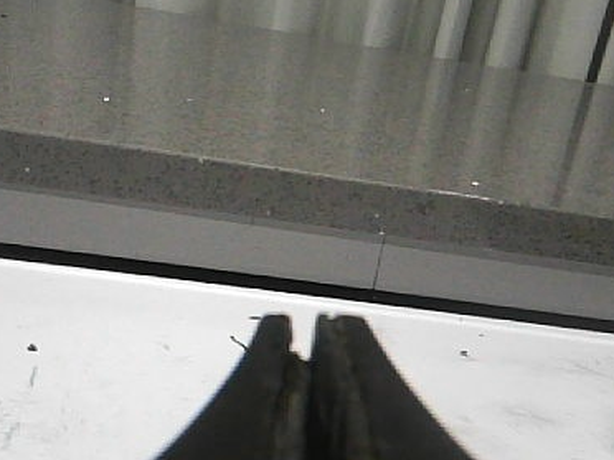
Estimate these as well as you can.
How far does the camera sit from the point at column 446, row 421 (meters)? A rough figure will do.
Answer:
0.49 meters.
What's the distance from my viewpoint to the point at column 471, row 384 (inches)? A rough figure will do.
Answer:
21 inches.
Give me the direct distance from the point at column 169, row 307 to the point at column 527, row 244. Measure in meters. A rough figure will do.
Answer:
0.26 meters.
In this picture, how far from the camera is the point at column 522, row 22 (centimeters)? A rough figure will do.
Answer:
119 centimeters.
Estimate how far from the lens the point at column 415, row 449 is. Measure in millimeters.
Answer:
83 millimeters.
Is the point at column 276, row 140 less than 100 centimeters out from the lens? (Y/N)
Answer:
Y.
